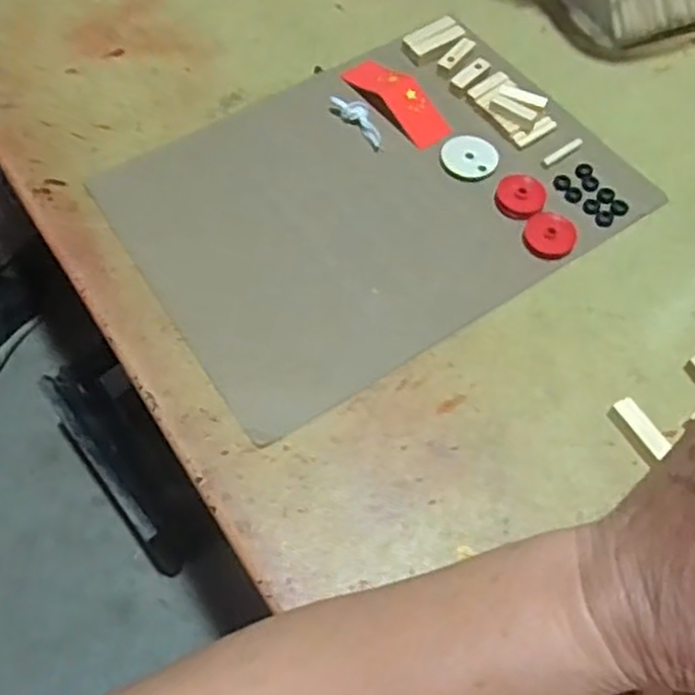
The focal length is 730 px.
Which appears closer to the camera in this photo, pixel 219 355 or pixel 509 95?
pixel 219 355

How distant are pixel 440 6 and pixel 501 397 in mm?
316

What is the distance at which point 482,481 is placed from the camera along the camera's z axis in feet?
1.176

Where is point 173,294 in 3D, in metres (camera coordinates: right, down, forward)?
(-0.098, -0.030, 0.408)

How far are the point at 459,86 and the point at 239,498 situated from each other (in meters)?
0.302

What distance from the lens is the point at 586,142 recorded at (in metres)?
0.464

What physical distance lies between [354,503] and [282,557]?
42 millimetres

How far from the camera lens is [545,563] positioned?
26.4 centimetres

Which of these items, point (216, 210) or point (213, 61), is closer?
point (216, 210)

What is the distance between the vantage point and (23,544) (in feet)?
3.685

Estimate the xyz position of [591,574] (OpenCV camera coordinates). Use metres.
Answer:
(0.081, 0.076, 0.250)

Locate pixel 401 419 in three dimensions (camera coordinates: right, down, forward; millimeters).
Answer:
(27, 36, 374)

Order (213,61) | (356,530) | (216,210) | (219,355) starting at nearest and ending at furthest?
(356,530) < (219,355) < (216,210) < (213,61)

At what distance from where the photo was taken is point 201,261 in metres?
0.422

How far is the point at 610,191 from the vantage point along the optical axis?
442 millimetres

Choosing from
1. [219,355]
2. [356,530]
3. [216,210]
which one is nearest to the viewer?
[356,530]

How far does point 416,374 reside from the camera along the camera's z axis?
1.267ft

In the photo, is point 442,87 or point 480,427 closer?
point 480,427

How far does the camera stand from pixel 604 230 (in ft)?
1.418

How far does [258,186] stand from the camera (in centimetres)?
45.0

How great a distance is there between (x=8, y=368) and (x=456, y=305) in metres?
1.078

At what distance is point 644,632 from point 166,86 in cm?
42.8

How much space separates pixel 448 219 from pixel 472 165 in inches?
1.64
